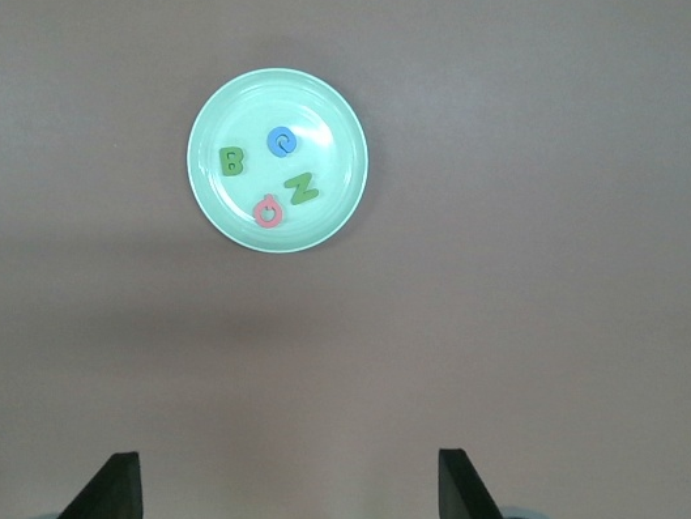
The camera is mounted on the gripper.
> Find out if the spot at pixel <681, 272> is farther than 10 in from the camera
Yep
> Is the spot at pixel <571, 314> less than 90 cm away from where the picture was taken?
Yep
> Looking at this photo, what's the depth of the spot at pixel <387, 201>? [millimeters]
592 mm
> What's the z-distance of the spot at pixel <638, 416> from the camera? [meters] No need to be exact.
0.65 m
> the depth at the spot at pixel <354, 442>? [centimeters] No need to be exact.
65 cm
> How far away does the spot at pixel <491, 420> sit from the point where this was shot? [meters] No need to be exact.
0.65 m
